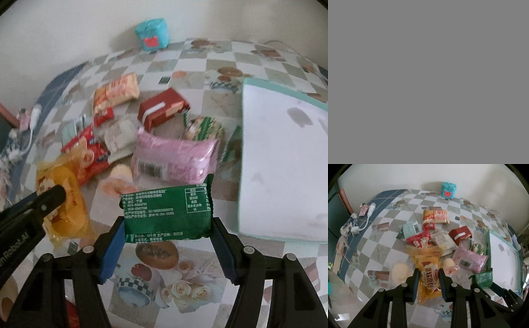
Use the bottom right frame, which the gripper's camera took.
From the lens, the orange-white packet located at (436,216) is about 10 inches away.
The real-world distance between the teal toy box located at (448,191) and the orange-white packet located at (436,216) is approximately 9 inches.
Looking at the jelly cup located at (449,265) and the pale green packet located at (408,229), what sits nearer the lens is the jelly cup.
The straight-line distance between the red packet located at (420,239) and the spot at pixel (371,222) is 11 inches.
Comparing how far the teal toy box located at (448,191) and the yellow soft-bread packet located at (428,268) are from the camera, the farther is the teal toy box.
